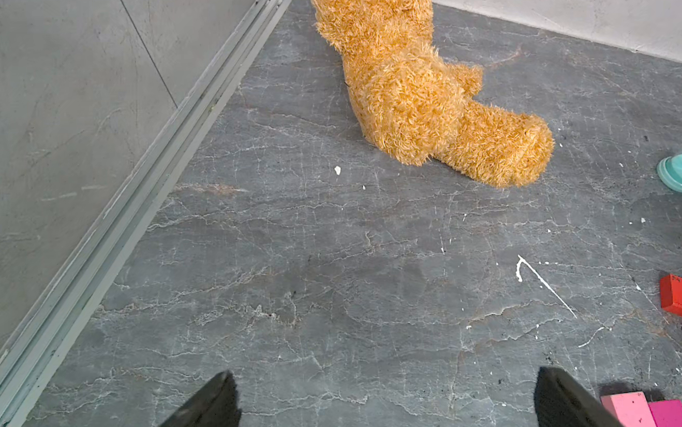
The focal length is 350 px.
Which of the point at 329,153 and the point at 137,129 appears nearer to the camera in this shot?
the point at 329,153

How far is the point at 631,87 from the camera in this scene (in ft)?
1.354

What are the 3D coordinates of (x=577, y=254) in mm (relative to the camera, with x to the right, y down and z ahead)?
(232, 38, 310)

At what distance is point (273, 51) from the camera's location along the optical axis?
448 mm

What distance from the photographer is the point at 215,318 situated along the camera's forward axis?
0.302m

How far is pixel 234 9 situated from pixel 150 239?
1.165 feet

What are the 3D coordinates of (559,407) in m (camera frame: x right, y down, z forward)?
(0.051, 0.042, 0.076)

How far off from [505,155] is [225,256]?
26.6 centimetres

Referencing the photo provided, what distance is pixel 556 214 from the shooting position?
1.082 feet

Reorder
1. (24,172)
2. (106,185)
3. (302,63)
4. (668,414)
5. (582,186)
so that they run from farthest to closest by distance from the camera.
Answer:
(302,63) → (106,185) → (582,186) → (24,172) → (668,414)

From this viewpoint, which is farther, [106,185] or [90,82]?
[106,185]

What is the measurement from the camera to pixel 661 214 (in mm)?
326

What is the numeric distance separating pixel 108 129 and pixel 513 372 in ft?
1.438

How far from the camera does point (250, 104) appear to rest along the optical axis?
408 mm

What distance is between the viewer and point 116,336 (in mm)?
300

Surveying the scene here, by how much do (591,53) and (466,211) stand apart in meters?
0.335

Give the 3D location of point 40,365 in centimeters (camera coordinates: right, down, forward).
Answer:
(-23.3, 11.1, 31.5)

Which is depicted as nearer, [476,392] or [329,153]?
[476,392]

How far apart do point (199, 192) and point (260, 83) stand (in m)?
0.147

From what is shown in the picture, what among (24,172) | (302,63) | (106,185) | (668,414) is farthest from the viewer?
(302,63)

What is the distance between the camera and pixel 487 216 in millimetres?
332

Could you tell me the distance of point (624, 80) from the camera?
41.9 cm

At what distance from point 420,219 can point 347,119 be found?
141 millimetres
